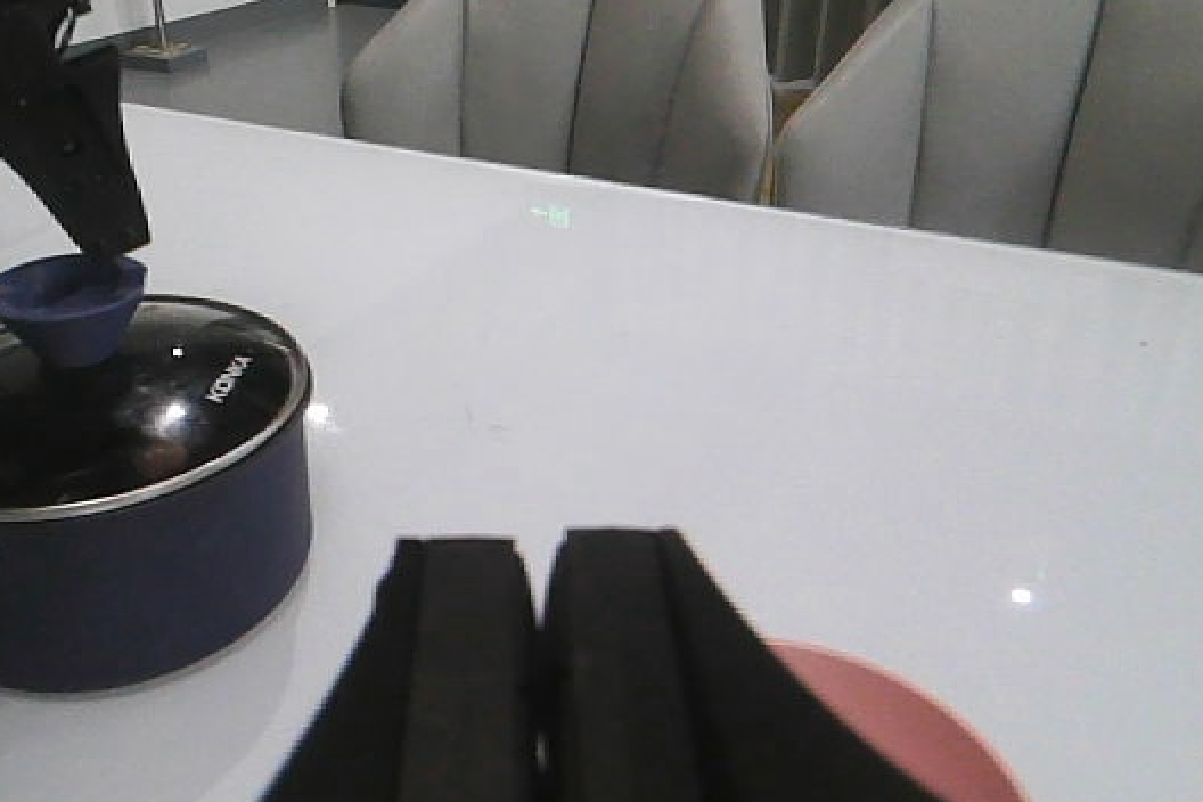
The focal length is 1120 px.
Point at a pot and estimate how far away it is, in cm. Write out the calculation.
Position in the image: (101, 520)
Opposite edges: (51, 363), (51, 689)
Apparent size = 689 - 363 = 326 px
Real size ≈ 12.2 cm
Depth = focal length * real size / apparent size = 1120 * 12.2 / 326 = 41.9 cm
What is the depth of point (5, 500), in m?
0.382
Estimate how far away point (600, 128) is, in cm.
125.9
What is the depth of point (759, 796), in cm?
6.9
